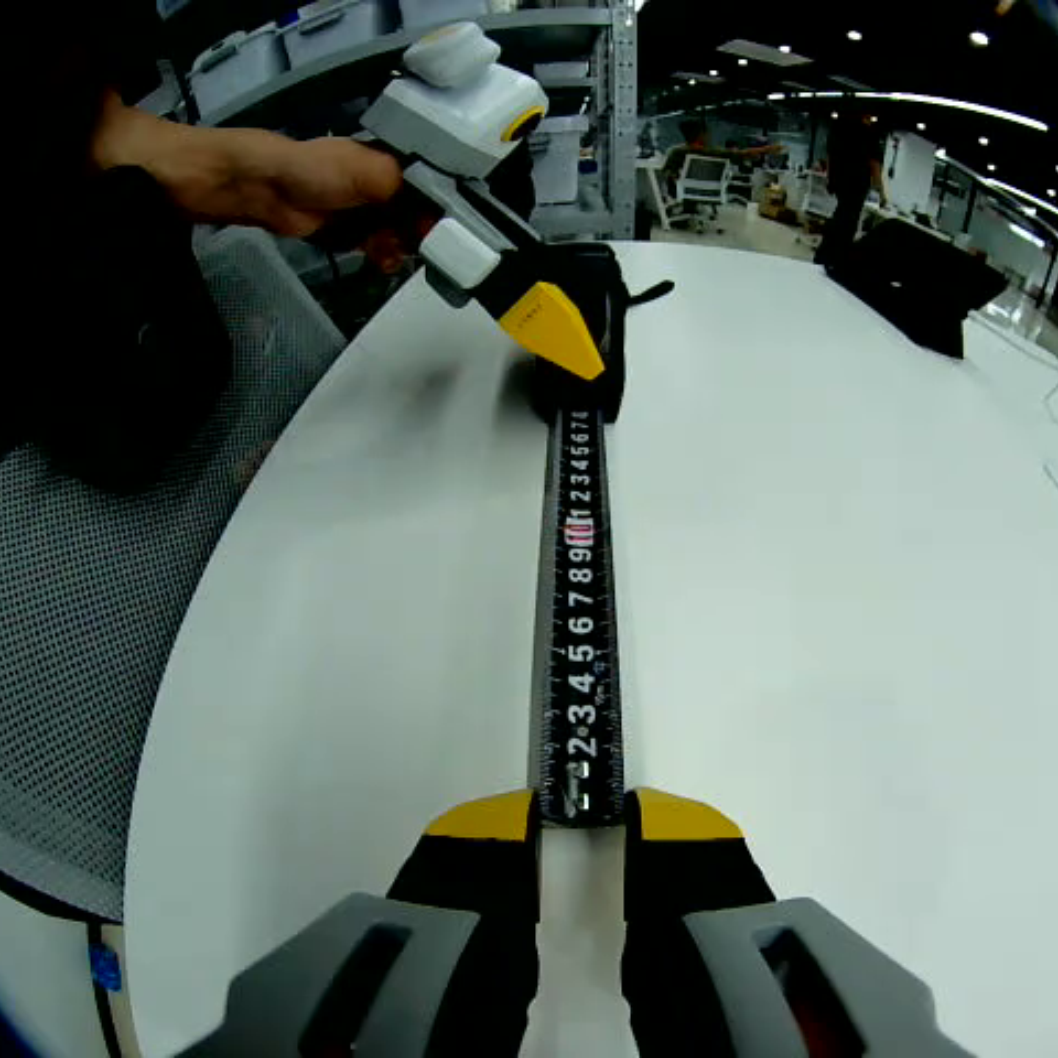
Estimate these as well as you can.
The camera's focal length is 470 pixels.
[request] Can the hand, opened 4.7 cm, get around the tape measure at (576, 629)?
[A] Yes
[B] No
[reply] A
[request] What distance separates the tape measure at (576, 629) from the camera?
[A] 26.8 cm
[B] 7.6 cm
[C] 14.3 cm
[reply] C
